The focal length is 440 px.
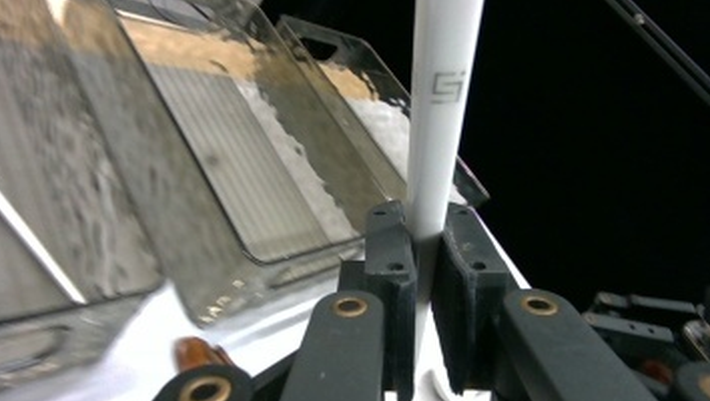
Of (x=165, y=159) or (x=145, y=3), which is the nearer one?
(x=165, y=159)

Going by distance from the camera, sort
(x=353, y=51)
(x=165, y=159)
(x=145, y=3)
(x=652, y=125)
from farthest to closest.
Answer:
(x=652, y=125) > (x=353, y=51) > (x=145, y=3) > (x=165, y=159)

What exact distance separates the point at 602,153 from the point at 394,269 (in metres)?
1.176

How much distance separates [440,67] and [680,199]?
3.928 ft

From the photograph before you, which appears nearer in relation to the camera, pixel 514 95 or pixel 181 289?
pixel 181 289

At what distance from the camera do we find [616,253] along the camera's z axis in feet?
3.558

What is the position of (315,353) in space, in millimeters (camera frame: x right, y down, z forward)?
(-5, 21, 60)

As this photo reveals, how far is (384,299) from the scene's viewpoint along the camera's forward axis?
0.080 meters

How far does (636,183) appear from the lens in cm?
103.8

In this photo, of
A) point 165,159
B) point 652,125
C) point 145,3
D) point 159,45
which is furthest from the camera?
point 652,125

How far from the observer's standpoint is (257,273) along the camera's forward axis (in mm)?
238

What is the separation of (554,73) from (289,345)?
1082 millimetres

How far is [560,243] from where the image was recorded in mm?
1160

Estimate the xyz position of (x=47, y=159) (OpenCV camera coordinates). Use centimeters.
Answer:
(-18.1, -2.4, 26.6)

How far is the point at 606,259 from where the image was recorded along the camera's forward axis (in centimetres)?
110.0

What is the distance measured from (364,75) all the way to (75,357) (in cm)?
46.0

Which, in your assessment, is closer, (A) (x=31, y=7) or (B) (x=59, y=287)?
(B) (x=59, y=287)

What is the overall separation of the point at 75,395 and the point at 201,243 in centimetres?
9.1

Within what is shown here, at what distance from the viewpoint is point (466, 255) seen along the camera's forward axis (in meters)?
0.084

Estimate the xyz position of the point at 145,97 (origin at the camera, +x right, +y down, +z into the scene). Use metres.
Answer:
(-0.127, -0.063, 0.273)

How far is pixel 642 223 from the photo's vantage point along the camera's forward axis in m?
1.043

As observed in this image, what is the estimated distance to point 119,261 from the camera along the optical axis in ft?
0.713

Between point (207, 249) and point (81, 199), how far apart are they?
0.070 meters
